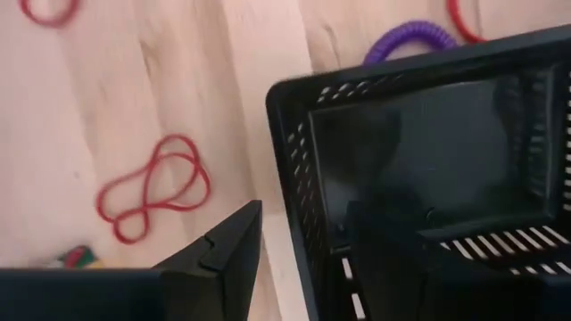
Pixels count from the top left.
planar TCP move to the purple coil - 6.1 cm right; 6.8 cm up
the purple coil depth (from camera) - 15.2 cm
